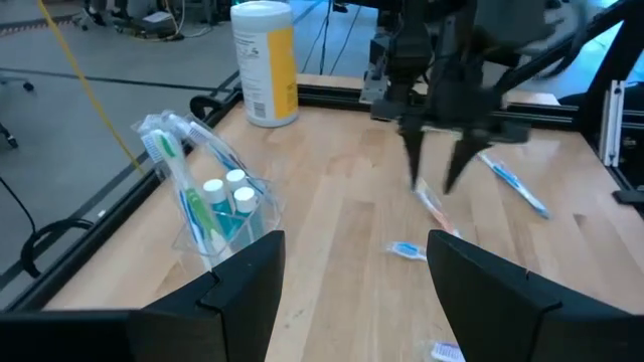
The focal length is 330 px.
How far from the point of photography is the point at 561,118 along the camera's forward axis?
25.00 inches

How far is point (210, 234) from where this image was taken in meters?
0.34

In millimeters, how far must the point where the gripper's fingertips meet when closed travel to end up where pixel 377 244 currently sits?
325

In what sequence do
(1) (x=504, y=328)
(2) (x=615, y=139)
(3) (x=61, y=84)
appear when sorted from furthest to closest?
(3) (x=61, y=84), (2) (x=615, y=139), (1) (x=504, y=328)

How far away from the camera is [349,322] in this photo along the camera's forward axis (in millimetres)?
343

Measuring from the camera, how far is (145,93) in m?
2.79

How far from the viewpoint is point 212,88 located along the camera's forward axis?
283.0 cm

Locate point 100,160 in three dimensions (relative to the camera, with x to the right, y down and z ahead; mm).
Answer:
(-1423, -151, 2046)

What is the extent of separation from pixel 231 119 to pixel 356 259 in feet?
1.41

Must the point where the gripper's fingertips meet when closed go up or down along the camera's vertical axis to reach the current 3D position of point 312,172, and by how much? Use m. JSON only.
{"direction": "up", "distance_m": 0.038}

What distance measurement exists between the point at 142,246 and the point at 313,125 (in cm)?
37.8

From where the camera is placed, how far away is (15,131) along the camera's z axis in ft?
7.63

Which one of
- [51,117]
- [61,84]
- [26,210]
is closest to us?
[26,210]

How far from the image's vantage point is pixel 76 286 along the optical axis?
0.38 metres

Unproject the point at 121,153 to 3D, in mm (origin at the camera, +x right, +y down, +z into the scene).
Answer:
(-1322, -200, 2102)

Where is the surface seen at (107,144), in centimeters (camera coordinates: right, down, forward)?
(-147.4, -27.0, 218.9)

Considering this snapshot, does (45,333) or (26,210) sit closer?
(45,333)

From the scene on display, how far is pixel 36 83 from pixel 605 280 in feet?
13.40

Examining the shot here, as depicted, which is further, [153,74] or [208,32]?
[208,32]

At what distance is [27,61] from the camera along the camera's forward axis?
3.37 metres

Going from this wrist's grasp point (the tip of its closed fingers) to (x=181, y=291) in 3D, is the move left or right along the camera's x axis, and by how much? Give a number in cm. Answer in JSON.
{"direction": "left", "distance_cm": 3.9}

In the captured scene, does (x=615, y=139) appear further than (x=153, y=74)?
No

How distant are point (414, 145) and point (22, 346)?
38.3 centimetres

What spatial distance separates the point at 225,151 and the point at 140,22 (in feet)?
14.96

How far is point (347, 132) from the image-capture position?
0.64m

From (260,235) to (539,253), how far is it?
35.1 cm

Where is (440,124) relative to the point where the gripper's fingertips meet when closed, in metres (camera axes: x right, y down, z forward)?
(0.118, -0.085, 0.250)
